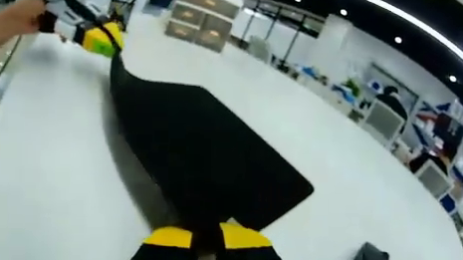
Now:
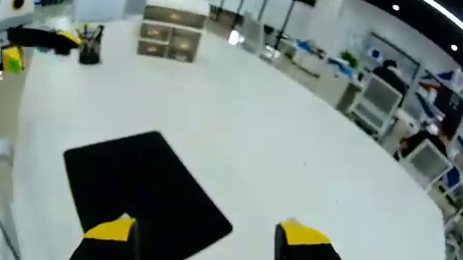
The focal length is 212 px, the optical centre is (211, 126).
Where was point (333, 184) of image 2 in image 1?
[374, 170]
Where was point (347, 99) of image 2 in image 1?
hidden
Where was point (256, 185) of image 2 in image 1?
[317, 154]
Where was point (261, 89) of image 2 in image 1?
[287, 87]
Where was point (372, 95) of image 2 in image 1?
[375, 120]
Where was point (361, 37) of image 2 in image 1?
[363, 69]
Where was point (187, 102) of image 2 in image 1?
[225, 77]
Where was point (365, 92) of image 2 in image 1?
[368, 118]
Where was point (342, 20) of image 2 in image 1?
[345, 50]
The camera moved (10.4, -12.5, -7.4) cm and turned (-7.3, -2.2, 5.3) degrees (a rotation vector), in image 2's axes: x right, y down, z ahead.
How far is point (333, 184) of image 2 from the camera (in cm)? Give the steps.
Same point in image 1: (374, 170)
Lens distortion: too large to triangulate
Depth by eye ≈ 44.5 cm
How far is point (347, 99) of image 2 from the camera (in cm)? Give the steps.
Same point in image 1: hidden, so can't triangulate
Depth by eye ≈ 234.3 cm
